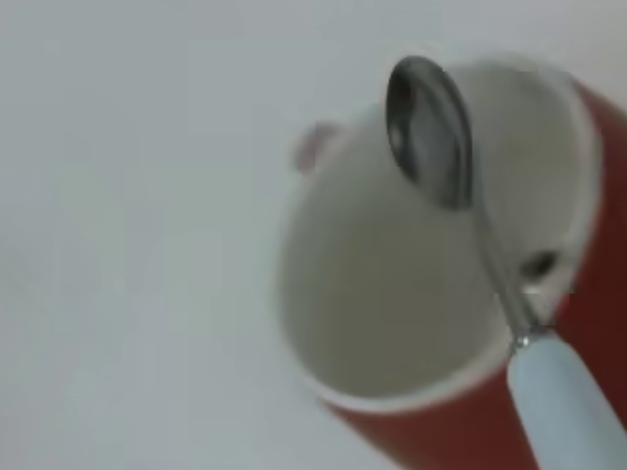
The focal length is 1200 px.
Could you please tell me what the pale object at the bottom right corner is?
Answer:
The handle of a spoon.
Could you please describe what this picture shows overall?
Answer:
A metal spoon with a pale handle is in front of a blurry, empty-looking cup that is red outside and white inside. The cup is tilted so its open mouth faces the camera, and the background is a plain pale grey surface.
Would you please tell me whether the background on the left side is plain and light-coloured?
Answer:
Yes, the background on the left is plain and light grey.
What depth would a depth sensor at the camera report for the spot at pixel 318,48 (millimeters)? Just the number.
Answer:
435
